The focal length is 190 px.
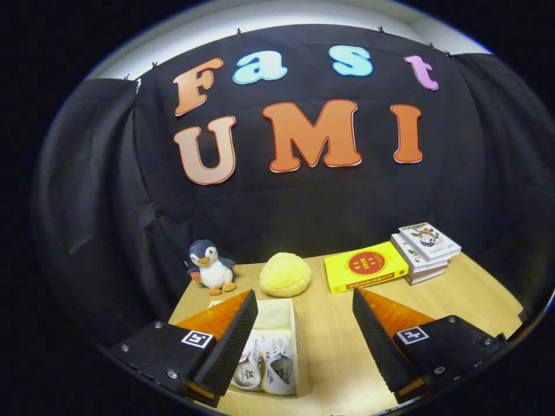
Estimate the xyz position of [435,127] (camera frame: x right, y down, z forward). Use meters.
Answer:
(0.690, -0.441, 0.554)

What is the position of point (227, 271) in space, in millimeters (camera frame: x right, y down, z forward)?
(-192, 265, 650)

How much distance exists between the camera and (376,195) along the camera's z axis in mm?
703

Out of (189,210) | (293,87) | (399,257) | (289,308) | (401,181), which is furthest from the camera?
(189,210)

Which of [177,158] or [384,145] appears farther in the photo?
[177,158]

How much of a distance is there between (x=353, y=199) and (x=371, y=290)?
0.414 m

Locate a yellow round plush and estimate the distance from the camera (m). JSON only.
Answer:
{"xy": [285, 275], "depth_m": 0.518}

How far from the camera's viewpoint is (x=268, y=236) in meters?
0.826

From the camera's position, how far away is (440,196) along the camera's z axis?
656 millimetres

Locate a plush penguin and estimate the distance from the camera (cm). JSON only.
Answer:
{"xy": [210, 267], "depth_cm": 61.0}

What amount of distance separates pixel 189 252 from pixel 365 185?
71.8 cm

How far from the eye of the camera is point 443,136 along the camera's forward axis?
557 mm

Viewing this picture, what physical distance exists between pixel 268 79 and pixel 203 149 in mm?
431

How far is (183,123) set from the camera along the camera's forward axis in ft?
2.345

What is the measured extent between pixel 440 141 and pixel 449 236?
0.585m

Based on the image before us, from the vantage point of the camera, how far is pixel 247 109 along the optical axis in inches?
25.57

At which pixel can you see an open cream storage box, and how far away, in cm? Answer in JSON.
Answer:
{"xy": [293, 323], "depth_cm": 29.7}

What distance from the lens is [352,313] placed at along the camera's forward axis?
0.415 m

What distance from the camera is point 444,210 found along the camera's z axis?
667 mm

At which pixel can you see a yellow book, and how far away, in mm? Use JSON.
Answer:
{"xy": [365, 266], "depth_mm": 537}

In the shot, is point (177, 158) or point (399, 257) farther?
point (177, 158)
